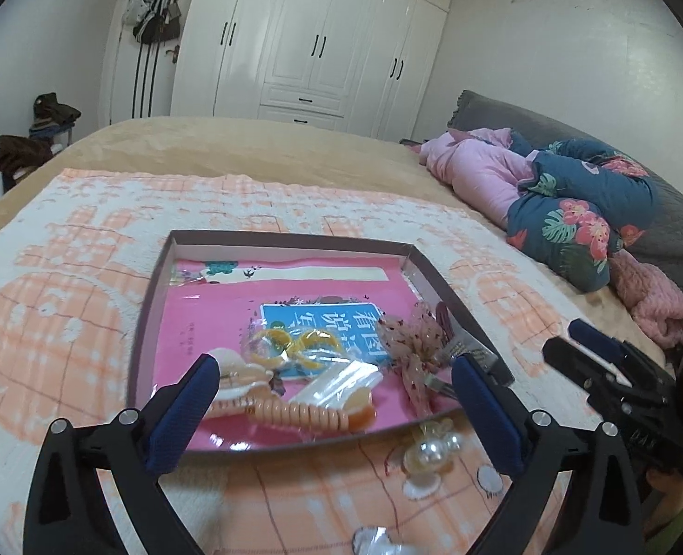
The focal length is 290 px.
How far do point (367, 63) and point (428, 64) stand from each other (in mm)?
673

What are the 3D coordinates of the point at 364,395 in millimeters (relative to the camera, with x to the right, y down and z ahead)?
(15, 74, 170)

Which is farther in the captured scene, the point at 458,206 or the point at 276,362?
the point at 458,206

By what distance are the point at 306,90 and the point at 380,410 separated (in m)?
2.623

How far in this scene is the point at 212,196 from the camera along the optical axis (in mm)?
421

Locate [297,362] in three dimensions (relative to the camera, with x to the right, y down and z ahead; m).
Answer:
(-0.033, 0.065, 0.211)

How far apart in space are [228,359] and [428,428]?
142 mm

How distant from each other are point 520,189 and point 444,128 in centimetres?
193.0

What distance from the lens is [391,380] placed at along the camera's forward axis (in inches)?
9.23

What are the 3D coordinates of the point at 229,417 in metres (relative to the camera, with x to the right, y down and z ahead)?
(-0.076, 0.095, 0.167)

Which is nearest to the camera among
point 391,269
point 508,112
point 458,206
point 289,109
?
point 391,269

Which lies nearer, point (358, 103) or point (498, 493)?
point (498, 493)

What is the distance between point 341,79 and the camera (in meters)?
2.146

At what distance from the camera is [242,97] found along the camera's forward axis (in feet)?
6.537

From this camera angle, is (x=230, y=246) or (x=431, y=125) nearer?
(x=230, y=246)

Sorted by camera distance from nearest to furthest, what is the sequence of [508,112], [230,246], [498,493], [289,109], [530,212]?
[498,493], [230,246], [530,212], [508,112], [289,109]

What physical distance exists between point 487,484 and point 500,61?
2.587 meters

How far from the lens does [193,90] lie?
1793mm

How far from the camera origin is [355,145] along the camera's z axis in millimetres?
1239

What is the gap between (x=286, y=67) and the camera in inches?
76.59

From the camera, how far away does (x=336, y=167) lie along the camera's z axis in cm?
78.3

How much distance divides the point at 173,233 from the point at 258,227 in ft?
0.450

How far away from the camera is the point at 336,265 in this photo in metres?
0.346
